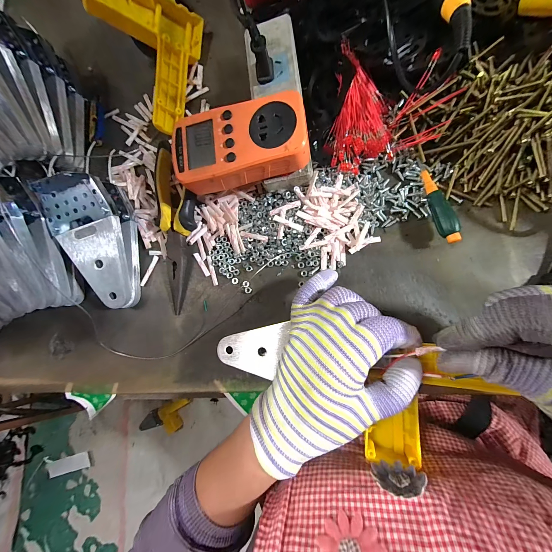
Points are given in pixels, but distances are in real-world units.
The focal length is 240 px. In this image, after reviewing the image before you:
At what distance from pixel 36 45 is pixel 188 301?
0.325 m

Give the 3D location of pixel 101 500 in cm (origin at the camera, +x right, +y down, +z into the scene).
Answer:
(-75.6, 97.4, 102.9)

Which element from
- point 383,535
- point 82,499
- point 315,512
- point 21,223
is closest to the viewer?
point 383,535

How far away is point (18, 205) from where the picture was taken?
0.235 metres

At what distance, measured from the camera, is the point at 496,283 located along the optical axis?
0.223 metres

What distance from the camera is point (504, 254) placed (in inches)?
9.01

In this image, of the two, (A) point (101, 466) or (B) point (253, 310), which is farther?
(A) point (101, 466)

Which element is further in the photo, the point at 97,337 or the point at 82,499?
the point at 82,499

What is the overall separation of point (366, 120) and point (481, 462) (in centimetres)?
32.0

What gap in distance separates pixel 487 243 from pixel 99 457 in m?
1.536

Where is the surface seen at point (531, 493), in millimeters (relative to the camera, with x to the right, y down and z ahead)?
(174, 148, 162)

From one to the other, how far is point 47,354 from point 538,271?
21.27 inches

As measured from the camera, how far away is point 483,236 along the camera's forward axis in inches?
9.26

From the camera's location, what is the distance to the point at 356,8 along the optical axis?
0.777 ft

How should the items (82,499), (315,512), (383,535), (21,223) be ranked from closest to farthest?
1. (383,535)
2. (315,512)
3. (21,223)
4. (82,499)

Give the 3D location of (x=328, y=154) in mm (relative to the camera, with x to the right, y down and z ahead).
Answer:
(55, -127, 249)

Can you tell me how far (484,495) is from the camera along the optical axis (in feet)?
0.528

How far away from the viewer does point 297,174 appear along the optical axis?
23.5 cm

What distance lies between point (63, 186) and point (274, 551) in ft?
1.161

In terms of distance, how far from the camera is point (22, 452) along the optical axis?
108.7 cm

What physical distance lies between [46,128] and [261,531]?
43.4cm

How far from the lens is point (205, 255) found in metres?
0.276

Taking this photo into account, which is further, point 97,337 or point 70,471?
point 70,471
